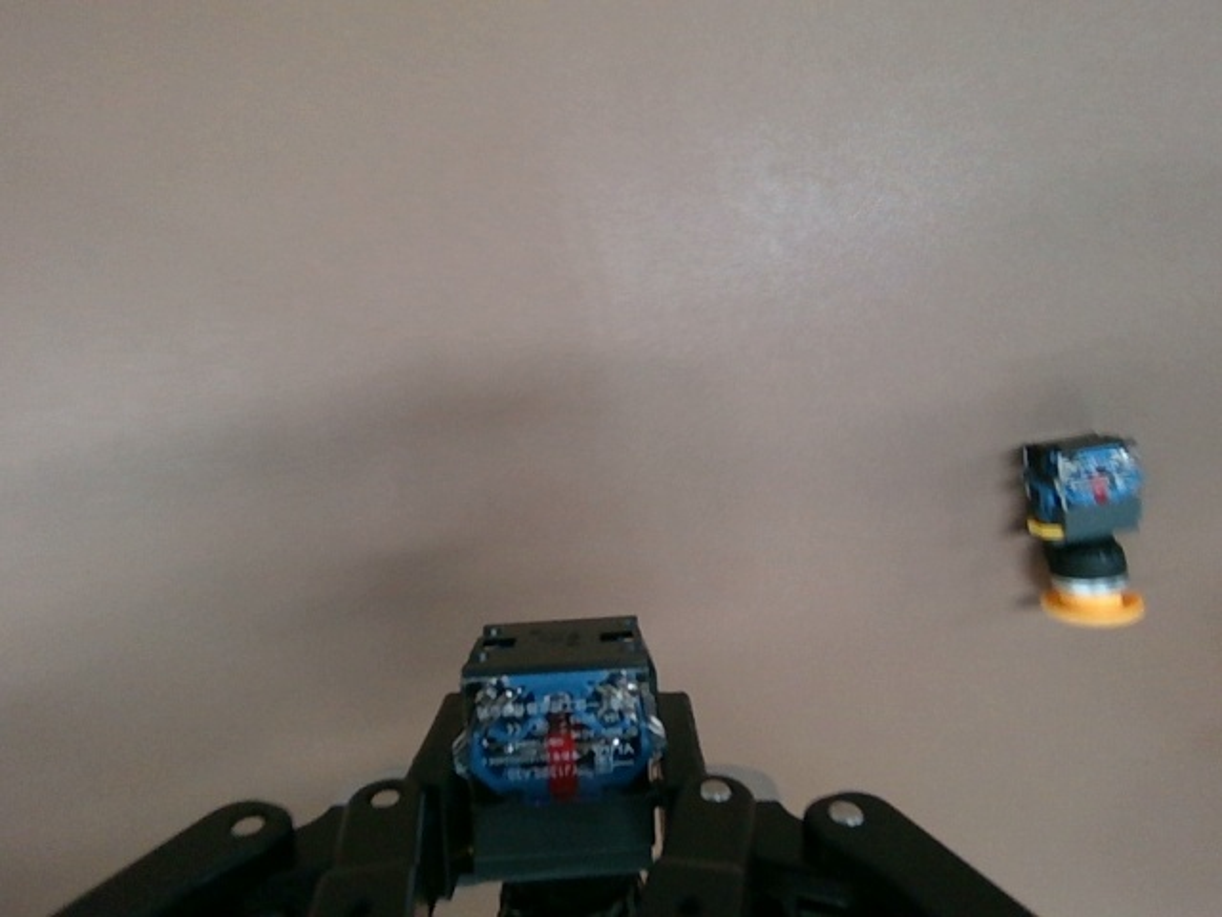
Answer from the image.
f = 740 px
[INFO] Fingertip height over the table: 17 centimeters.
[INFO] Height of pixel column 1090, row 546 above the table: 2 centimeters.
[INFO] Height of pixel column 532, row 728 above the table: 20 centimeters.
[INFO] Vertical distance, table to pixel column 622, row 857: 21 centimeters.
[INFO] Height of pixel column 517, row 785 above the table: 20 centimeters.
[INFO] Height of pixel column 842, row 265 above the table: 0 centimeters.
